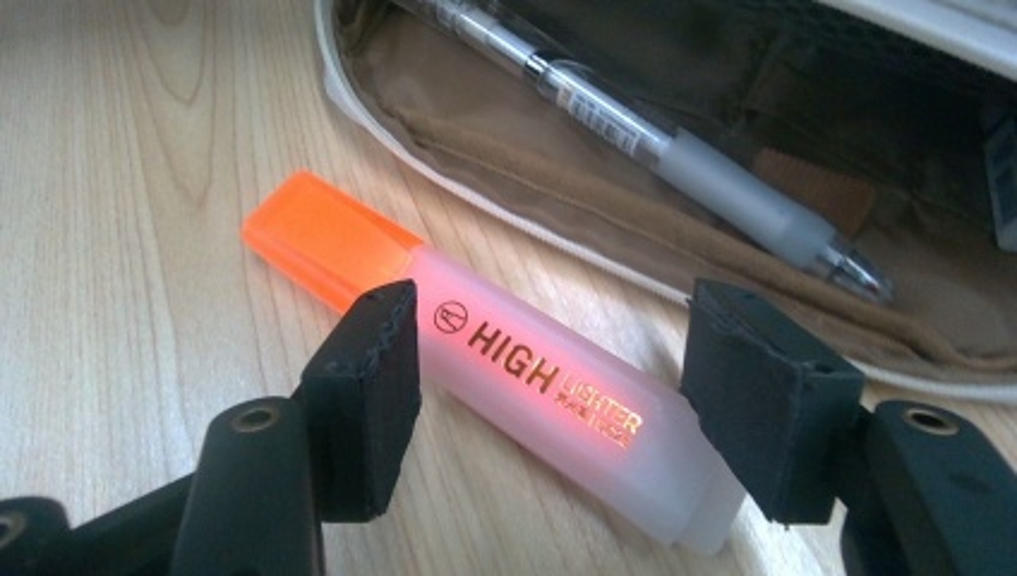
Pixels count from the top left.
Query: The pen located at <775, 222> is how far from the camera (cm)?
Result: Roughly 11.8 centimetres from the viewpoint.
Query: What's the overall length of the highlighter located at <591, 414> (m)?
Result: Looks like 0.121 metres.
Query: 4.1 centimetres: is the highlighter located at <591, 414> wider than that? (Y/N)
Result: N
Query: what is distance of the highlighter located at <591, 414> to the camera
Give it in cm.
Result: Around 10.1 centimetres.
